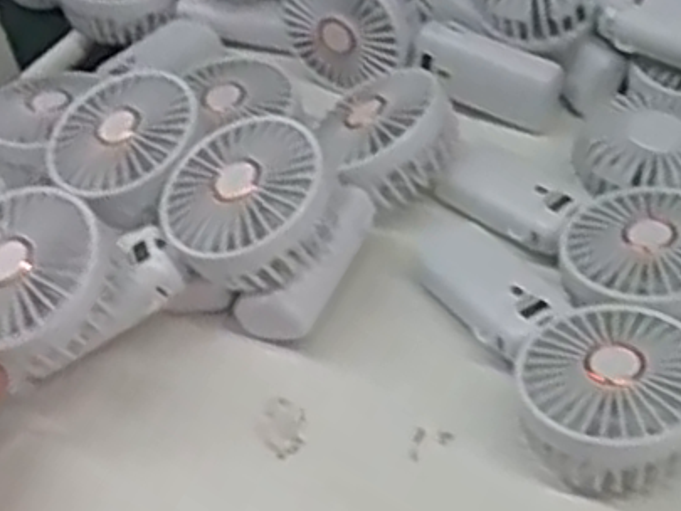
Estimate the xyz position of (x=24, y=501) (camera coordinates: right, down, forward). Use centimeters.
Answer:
(-14.7, 11.5, 52.0)

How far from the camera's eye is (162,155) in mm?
599

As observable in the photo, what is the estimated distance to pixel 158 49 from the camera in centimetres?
78.8

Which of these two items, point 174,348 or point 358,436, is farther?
point 174,348

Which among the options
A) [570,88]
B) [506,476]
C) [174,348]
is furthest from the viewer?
[570,88]

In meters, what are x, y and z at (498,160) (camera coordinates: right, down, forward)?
(0.090, -0.054, 0.624)

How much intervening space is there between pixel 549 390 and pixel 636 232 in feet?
0.368

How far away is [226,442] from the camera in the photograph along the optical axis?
534 millimetres

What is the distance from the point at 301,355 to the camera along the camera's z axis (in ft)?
1.874

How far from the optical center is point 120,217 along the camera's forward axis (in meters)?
0.600

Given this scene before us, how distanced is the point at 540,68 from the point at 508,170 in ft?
0.328

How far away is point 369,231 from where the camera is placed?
614 millimetres

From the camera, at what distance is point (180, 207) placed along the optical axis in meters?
0.566

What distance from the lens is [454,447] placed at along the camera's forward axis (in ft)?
1.684

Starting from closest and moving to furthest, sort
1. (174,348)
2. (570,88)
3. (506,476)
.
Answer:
1. (506,476)
2. (174,348)
3. (570,88)

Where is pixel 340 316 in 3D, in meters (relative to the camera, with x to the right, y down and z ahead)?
(0.000, 0.033, 0.586)

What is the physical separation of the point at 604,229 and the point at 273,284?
171 millimetres

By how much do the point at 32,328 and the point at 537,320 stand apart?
0.234m

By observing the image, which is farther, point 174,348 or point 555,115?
point 555,115

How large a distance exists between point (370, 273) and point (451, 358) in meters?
0.075

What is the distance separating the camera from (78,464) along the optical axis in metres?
0.535

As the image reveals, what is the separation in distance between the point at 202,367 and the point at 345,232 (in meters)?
0.102
